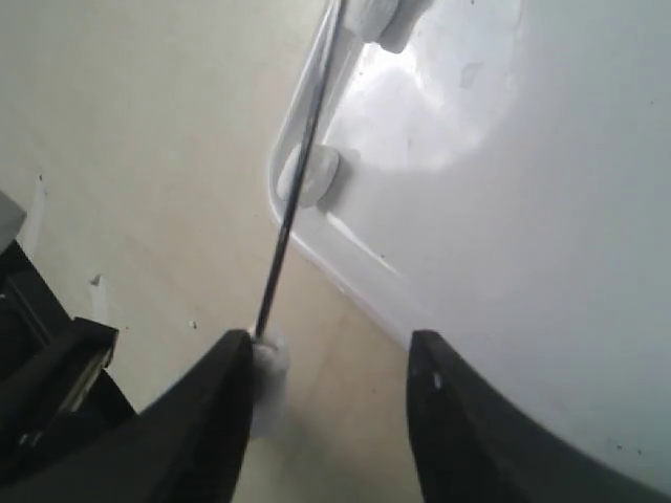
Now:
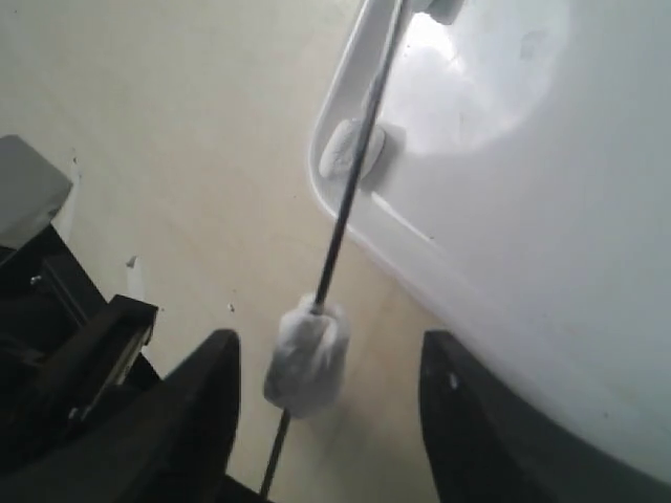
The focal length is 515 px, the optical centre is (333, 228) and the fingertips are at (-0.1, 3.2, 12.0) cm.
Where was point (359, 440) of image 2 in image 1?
[316, 458]
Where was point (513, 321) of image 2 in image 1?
[459, 338]
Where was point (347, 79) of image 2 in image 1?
[303, 104]
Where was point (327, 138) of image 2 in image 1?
[284, 160]
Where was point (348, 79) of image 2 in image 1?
[304, 104]
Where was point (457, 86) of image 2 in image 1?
[406, 112]
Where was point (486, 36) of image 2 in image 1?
[433, 64]
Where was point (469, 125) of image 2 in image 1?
[417, 149]
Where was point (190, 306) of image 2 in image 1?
[154, 324]
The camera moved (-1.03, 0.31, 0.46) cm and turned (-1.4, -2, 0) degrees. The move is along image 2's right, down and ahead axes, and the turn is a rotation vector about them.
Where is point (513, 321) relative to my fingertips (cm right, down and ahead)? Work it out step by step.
Match in image 1: (459, 338)
Lens distortion: small
Without the rotation = (459, 338) rotated by (1.4, 2, 0) degrees = (478, 326)
Parallax in x = 478 - 513 = -35 px
Pixels from centre = 478 - 333 = 145 px
Depth = (focal length * move right - pixels from centre * move ahead) / parallax = (515 * (-1.03) - 145 * 0.46) / (-35) = (-530.45 - 66.7) / (-35) = -597.15 / (-35) = 17.1 cm
Right of the camera = (x - centre x) * depth / focal length = (513 - 333) * 17.1 / 515 = 6.0 cm
Down from the camera = (y - centre y) * depth / focal length = (321 - 228) * 17.1 / 515 = 3.1 cm
Offset = (right, down, depth) - fingertips = (6.0, 3.1, 17.1) - (-0.1, 3.2, 12.0) = (6.1, -0.1, 5.1) cm
Between the fingers? no
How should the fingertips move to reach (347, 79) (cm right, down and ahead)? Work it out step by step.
Match in image 1: (303, 104)
Lens distortion: small
Without the rotation = (303, 104) rotated by (1.4, 2, 0) degrees = (321, 91)
Parallax in x = 321 - 347 = -26 px
Pixels from centre = 321 - 333 = -12 px
Depth = (focal length * move right - pixels from centre * move ahead) / parallax = (515 * (-1.03) - (-12) * 0.46) / (-26) = (-530.45 - (-5.52)) / (-26) = -524.93 / (-26) = 20.2 cm
Right of the camera = (x - centre x) * depth / focal length = (347 - 333) * 20.2 / 515 = 0.5 cm
Down from the camera = (y - centre y) * depth / focal length = (79 - 228) * 20.2 / 515 = -5.8 cm
Offset = (right, down, depth) - fingertips = (0.5, -5.8, 20.2) - (-0.1, 3.2, 12.0) = (0.6, -9.0, 8.2) cm
Between the fingers? no
